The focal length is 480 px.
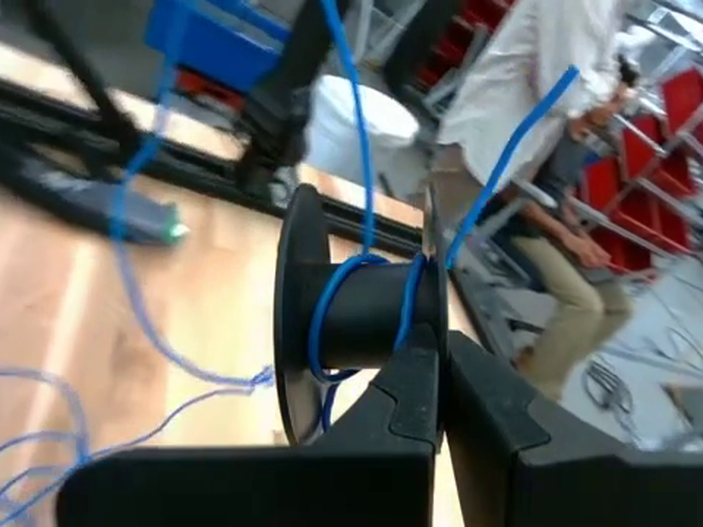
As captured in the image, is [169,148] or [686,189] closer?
[169,148]

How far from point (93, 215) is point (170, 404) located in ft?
0.692

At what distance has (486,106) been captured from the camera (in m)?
1.337

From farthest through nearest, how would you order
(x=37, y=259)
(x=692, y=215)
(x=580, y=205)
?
(x=692, y=215), (x=580, y=205), (x=37, y=259)

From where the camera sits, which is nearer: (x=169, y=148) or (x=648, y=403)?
(x=169, y=148)

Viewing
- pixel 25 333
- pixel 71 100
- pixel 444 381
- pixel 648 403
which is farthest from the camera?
pixel 648 403

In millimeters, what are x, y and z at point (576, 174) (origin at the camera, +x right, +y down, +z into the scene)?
(1001, -394, 2021)

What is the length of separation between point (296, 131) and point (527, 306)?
2.534m

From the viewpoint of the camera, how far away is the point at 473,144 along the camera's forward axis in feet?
4.523

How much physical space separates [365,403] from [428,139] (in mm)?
3808

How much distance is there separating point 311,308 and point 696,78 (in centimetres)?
338.5

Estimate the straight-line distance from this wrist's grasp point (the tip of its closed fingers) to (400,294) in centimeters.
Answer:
2.3

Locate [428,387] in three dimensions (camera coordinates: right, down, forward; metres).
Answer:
(0.012, 0.019, 0.073)

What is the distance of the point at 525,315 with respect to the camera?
2717mm

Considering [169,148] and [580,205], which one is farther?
[580,205]

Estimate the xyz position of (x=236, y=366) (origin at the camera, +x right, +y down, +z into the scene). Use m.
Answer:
(-0.108, 0.098, 0.461)

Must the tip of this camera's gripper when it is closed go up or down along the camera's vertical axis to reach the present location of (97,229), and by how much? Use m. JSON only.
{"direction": "up", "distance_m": 0.053}

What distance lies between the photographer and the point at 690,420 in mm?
2889

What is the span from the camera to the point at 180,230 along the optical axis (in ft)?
1.708

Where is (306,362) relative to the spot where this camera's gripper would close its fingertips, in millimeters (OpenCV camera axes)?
(-33, 8, 24)

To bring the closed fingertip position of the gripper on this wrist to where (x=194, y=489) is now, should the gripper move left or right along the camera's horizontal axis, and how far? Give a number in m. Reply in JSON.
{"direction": "left", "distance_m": 0.032}

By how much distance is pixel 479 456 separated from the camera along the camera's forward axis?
0.068 metres

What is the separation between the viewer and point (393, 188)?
3.039 meters

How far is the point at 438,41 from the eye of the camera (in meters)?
4.170

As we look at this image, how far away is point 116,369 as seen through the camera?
1.316 ft

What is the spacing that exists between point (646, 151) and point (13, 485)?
323.8cm

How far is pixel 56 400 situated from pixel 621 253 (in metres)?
3.664
